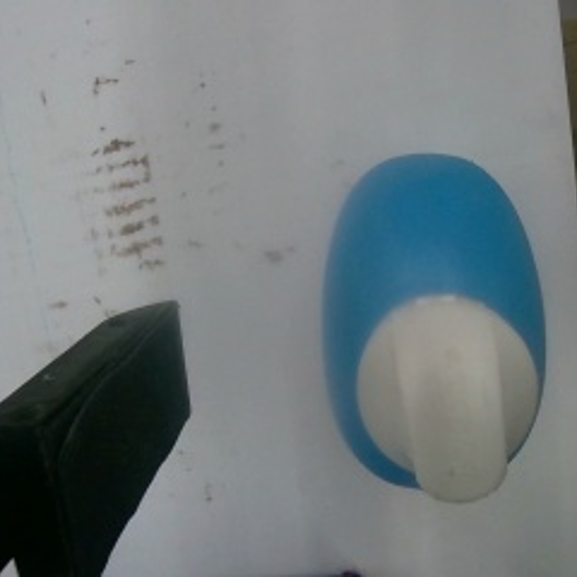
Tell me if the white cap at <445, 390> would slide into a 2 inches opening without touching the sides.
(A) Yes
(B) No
A
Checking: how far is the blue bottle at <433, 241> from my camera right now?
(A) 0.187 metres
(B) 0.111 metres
B
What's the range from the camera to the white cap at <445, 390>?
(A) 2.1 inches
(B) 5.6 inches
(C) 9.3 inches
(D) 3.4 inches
D
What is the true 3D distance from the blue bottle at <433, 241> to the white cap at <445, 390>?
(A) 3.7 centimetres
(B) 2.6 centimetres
A
